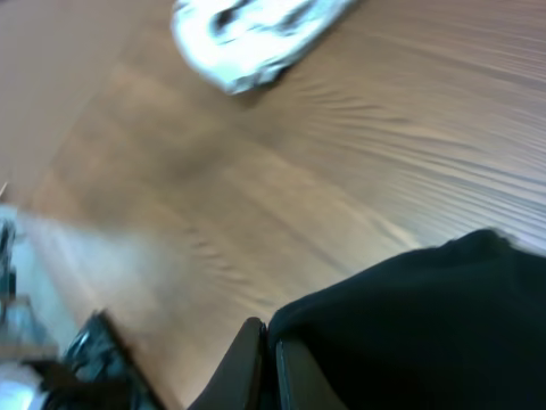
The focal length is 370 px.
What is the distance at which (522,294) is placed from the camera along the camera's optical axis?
0.332 metres

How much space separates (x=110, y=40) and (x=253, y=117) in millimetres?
442

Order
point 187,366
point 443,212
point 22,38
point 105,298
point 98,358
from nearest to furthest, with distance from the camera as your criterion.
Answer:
point 443,212
point 187,366
point 98,358
point 105,298
point 22,38

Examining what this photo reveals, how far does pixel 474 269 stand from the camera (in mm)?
359

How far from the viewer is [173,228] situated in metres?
0.582

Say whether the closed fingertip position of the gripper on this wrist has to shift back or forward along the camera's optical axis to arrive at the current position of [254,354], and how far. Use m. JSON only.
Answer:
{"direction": "back", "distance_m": 0.023}

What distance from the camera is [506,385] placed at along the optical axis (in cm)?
32.0

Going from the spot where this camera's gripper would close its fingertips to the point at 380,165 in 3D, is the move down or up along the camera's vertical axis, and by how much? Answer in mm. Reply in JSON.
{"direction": "up", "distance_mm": 82}

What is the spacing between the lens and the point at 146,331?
0.547 m

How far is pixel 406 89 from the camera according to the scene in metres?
0.464

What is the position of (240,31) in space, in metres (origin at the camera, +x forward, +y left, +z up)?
(0.556, 0.049, 0.263)

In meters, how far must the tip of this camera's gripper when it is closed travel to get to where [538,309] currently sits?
0.333

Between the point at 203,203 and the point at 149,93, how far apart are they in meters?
0.294

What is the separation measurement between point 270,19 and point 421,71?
0.707 ft

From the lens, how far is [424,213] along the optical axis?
16.16 inches

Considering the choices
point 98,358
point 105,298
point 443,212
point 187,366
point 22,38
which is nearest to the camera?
point 443,212

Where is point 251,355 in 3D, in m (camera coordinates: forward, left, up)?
(0.071, 0.004, -0.029)

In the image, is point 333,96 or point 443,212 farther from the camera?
point 333,96

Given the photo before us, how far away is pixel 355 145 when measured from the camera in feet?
1.560

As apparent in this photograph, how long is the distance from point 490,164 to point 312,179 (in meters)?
0.205

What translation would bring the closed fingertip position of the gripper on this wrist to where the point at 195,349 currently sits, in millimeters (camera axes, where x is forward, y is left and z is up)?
(404, 104, -161)

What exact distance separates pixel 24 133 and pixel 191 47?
1.452 ft

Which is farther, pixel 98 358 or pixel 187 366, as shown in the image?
pixel 98 358

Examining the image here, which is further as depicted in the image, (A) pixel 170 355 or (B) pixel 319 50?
(B) pixel 319 50

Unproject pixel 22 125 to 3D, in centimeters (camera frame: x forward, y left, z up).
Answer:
(76.2, 52.8, 16.6)

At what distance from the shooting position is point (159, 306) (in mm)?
549

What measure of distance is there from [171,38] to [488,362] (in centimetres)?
74.5
